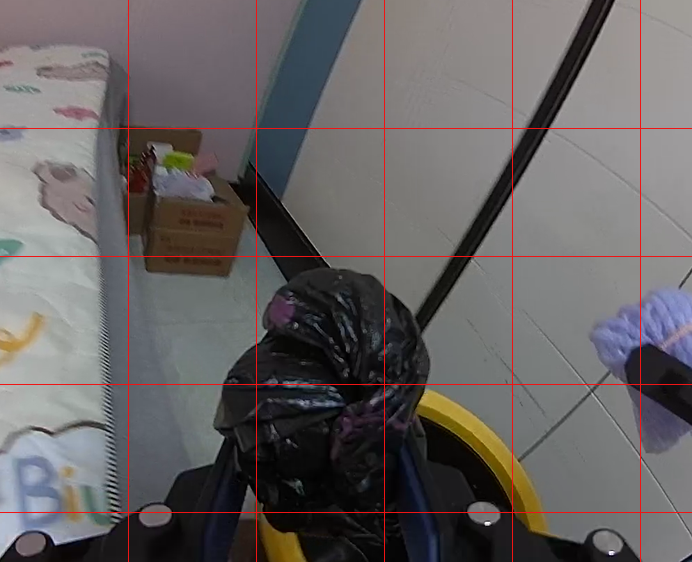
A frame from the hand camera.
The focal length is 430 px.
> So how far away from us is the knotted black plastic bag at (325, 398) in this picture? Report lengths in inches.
approx. 3.6 inches
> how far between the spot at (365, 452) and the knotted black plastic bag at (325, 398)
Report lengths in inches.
approx. 0.6 inches
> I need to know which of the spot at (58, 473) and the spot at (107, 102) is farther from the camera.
the spot at (107, 102)
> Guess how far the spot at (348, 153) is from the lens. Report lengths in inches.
approx. 46.8 inches
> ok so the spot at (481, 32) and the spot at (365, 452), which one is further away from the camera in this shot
the spot at (481, 32)
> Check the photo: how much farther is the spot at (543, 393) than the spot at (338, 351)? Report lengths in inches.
approx. 24.7 inches
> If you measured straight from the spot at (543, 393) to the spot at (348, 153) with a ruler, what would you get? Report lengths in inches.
approx. 32.3 inches
